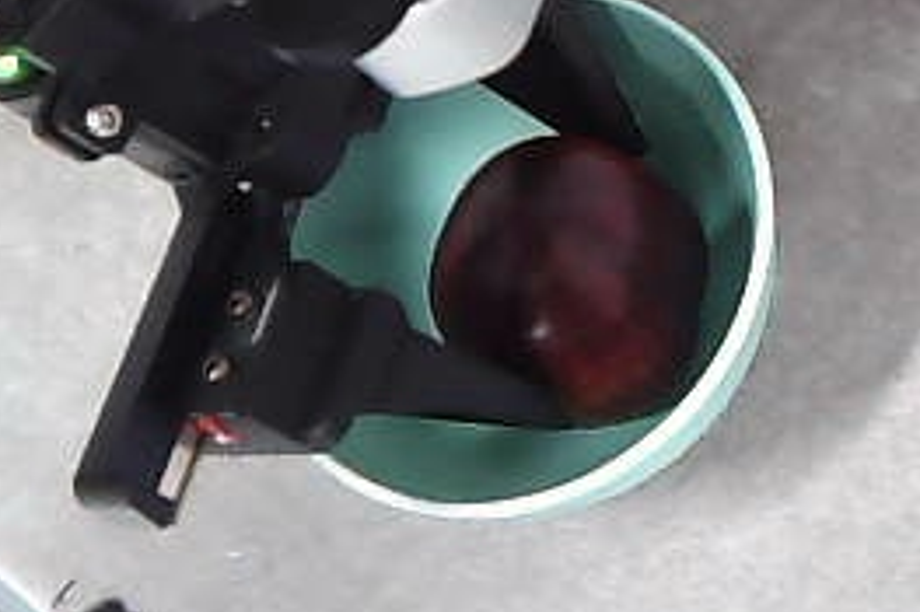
Any idea how far the plum @ (x=575, y=257) is from the green bowl @ (x=372, y=222), in m? Return JSON. Answer: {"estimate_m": 0.069}
Give your best guess for how wide the plum is. [m] Return JSON. Answer: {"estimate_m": 0.058}
Let me know the depth of the green bowl. [m] Return JSON. Answer: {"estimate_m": 0.366}
